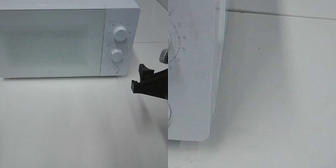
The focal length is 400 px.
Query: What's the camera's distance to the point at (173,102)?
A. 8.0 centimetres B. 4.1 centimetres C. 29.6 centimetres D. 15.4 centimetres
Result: C
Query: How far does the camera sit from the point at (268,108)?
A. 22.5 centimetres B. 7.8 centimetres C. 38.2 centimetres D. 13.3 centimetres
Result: C
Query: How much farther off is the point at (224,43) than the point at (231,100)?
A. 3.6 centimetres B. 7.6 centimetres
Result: B
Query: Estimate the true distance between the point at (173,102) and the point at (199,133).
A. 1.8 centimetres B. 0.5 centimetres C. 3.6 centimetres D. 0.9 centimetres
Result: C
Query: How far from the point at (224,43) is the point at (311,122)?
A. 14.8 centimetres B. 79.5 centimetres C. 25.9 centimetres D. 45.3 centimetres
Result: A
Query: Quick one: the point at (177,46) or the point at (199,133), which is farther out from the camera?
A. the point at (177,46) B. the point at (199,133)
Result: B
